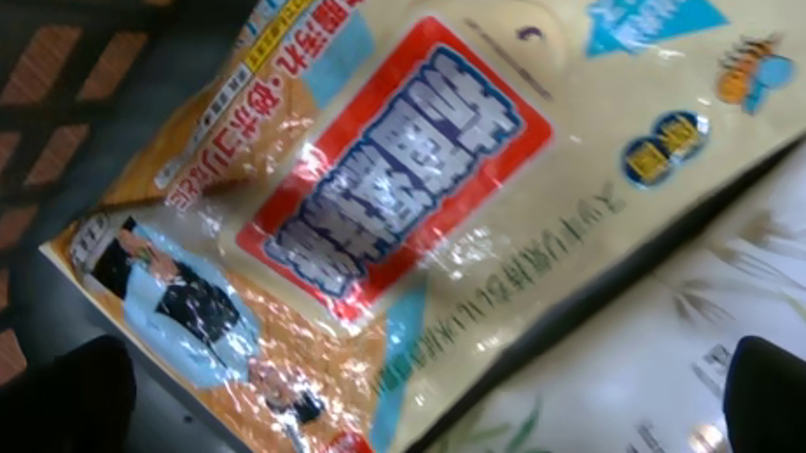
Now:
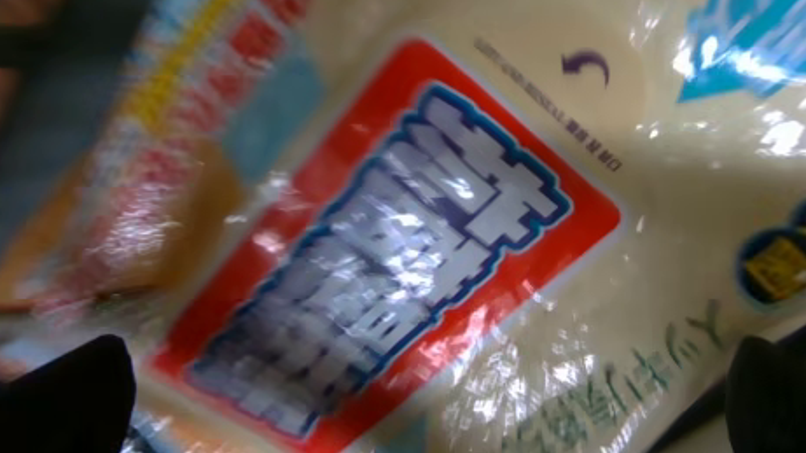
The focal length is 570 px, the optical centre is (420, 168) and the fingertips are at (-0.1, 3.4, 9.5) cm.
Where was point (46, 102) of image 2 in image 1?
[164, 56]
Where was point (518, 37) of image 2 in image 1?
[490, 17]
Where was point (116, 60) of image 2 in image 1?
[235, 28]
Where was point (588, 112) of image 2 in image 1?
[532, 64]
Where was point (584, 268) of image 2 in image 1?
[530, 166]
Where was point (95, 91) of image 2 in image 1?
[200, 48]
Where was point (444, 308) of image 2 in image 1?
[443, 197]
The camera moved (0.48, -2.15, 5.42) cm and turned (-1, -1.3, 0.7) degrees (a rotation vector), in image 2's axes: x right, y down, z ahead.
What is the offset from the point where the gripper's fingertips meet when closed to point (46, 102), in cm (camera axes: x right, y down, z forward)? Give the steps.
Match in image 1: (164, 56)
Lens distortion: small
Corrected for the turn = (164, 56) rotated by (1, 1.3, -0.7) degrees = (177, 50)
Shift in x = 177 - 46 = 131 px
Pixels from centre = 177 - 420 = -243 px
Depth = (focal length * move right - pixels from centre * move ahead) / shift = (570 * 0.48 - (-243) * 5.42) / 131 = (273.6 - (-1317.06)) / 131 = 1590.66 / 131 = 12.1 cm
Right of the camera = (x - centre x) * depth / focal length = (46 - 420) * 12.1 / 570 = -7.9 cm
Down from the camera = (y - centre y) * depth / focal length = (102 - 168) * 12.1 / 570 = -1.4 cm
Offset = (right, down, depth) - fingertips = (-7.9, -1.4, 12.1) - (-0.1, 3.4, 9.5) = (-7.8, -4.8, 2.6) cm
Would closing now pinch that exact spot? no
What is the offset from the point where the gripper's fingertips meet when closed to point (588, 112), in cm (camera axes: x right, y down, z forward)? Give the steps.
Match in image 1: (532, 64)
Lens distortion: small
Corrected for the turn = (532, 64) rotated by (1, 1.3, -0.7) degrees = (545, 52)
Shift in y = 52 - 112 = -60 px
Pixels from centre = 52 - 168 = -116 px
Depth = (focal length * move down - pixels from centre * move ahead) / shift = (570 * (-2.15) - (-116) * 5.42) / (-60) = (-1225.5 - (-628.72)) / (-60) = -596.78 / (-60) = 9.9 cm
Right of the camera = (x - centre x) * depth / focal length = (588 - 420) * 9.9 / 570 = 2.9 cm
Down from the camera = (y - centre y) * depth / focal length = (112 - 168) * 9.9 / 570 = -1.0 cm
Offset = (right, down, depth) - fingertips = (2.9, -1.0, 9.9) - (-0.1, 3.4, 9.5) = (3.0, -4.4, 0.4) cm
Would closing now pinch that exact spot? no
